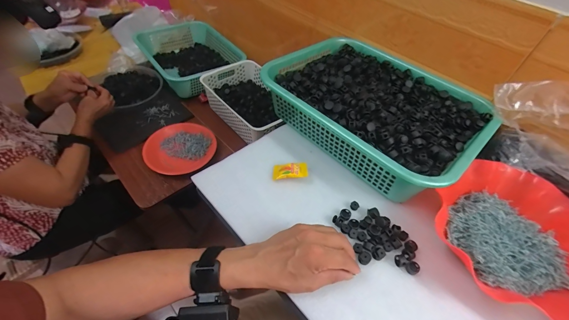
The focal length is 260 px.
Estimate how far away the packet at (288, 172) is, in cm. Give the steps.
Opposite edges: (272, 172), (307, 169)
True span ≈ 6.1 cm
Span in the image = √((307 − 272)² + (172 − 169)²) = 35 px
Depth = focal length × true span ÷ span in the image = 260 × 6.1 ÷ 35 = 45.3 cm
